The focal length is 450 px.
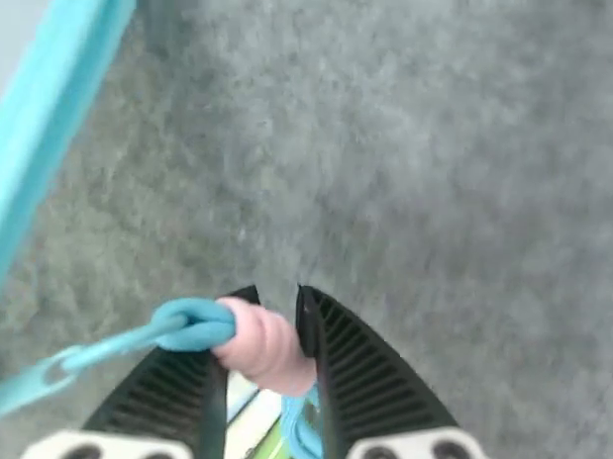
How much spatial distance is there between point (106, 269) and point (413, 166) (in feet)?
0.37

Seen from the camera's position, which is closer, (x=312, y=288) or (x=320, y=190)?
(x=312, y=288)

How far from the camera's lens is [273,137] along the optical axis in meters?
0.15

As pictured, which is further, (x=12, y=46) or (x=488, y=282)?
(x=488, y=282)

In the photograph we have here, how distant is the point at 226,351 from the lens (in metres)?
0.10

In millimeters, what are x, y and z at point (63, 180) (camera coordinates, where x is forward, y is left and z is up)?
(147, 79, 16)

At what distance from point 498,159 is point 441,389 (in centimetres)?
9.0

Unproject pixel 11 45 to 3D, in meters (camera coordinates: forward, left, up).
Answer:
(0.139, 0.091, 0.057)

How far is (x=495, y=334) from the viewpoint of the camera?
17.1 centimetres

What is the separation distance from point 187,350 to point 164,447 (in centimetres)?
2.8

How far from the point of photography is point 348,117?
0.502ft

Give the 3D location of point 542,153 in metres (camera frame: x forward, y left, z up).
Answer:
(0.161, -0.086, 0.028)

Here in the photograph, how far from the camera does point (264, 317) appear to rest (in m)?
0.12

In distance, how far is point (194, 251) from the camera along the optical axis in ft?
0.51

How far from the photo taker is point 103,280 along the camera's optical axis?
15.3cm

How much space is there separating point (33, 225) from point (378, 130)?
0.12m

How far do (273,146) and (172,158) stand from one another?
0.111 feet

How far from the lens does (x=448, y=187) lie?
0.16 metres

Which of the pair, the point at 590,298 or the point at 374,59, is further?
the point at 590,298

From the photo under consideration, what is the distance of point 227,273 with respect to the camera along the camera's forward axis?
157mm

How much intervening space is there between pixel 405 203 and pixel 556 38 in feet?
0.25
